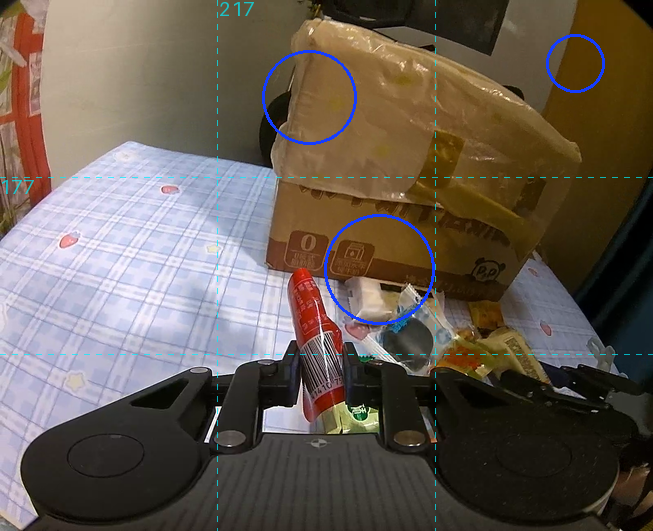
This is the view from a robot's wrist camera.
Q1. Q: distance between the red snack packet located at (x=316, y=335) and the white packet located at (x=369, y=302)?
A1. Straight line: 14.2 cm.

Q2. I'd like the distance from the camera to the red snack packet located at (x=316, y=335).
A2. The depth is 13.4 cm.

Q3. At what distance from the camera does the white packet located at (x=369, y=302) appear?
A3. About 26.8 cm.

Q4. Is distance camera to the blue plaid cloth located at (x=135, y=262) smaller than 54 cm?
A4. yes

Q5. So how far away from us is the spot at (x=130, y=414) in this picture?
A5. Close to 6.1 cm.

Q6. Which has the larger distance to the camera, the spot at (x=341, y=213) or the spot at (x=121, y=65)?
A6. My answer is the spot at (x=121, y=65).

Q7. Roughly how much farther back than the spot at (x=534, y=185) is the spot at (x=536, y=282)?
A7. Roughly 20.0 cm.

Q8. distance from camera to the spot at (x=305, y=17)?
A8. It's about 112.7 cm away.

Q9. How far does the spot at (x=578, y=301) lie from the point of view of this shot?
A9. Looks like 56.0 cm.

